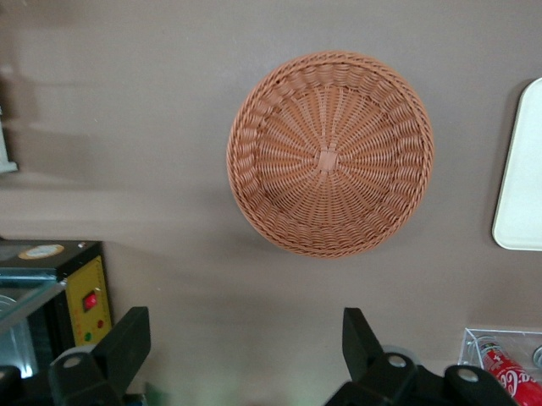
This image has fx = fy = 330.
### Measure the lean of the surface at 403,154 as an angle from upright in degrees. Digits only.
43

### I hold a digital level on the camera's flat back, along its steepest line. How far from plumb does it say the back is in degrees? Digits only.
76

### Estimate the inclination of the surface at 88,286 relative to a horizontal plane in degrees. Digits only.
88

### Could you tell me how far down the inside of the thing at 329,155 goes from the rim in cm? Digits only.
5

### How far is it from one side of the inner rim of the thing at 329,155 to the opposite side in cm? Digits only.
28

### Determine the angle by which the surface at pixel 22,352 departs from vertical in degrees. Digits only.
74

